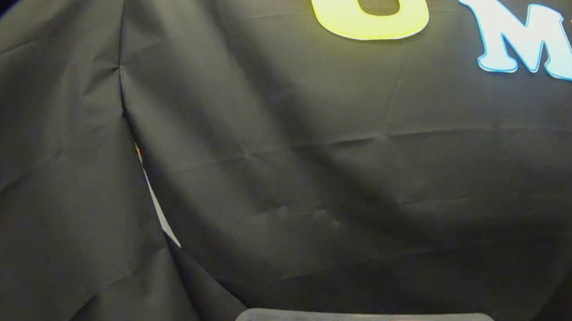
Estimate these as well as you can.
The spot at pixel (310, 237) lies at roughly 708 millimeters from the camera.
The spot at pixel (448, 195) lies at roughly 624 millimeters from the camera.
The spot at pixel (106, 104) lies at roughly 546 millimeters from the camera.
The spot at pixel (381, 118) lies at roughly 616 millimeters from the camera.
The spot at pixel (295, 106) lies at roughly 634 millimeters from the camera.
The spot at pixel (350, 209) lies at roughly 687 millimeters from the camera.
